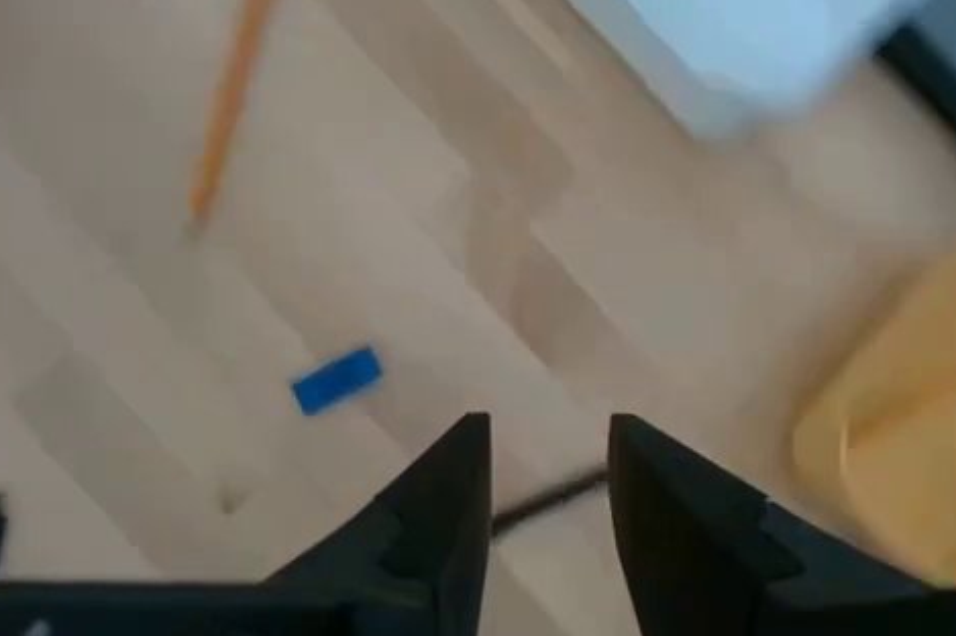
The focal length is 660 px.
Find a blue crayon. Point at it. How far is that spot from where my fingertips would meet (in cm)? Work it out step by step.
Where the fingertips would meet: pixel (563, 436), depth ≈ 10.9 cm
Blue crayon: pixel (349, 374), depth ≈ 37.1 cm
Ahead = object depth - fingertip depth = 37.1 - 10.9 = 26.2 cm
Right of the fingertips ≈ -9.4 cm
Down from the fingertips ≈ 1.0 cm
Distance = √(ahead² + right² + down²) = √(26.2² + (-9.4)² + 1.0²) = 27.9 cm
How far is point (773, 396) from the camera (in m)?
0.39
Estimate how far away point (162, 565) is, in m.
0.36
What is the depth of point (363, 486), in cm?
37.2
